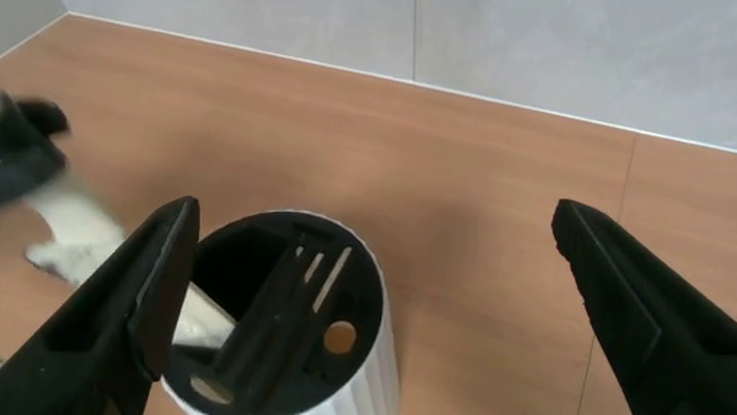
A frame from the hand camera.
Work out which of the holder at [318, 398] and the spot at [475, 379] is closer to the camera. holder at [318, 398]
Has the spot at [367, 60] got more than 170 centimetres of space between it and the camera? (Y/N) N
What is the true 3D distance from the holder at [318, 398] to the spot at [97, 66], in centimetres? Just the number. 86.0
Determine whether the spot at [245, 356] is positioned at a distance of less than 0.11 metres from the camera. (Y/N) N
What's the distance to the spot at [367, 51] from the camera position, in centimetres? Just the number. 74.7
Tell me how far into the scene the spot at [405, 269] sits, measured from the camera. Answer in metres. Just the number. 0.523
